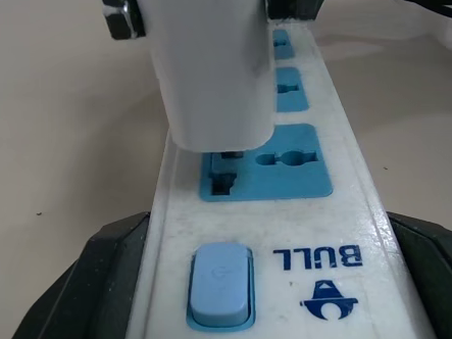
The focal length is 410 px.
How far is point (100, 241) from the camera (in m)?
0.080
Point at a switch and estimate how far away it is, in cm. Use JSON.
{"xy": [219, 294], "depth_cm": 7.4}
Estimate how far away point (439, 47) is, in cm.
23.1
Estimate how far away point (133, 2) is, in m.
0.065
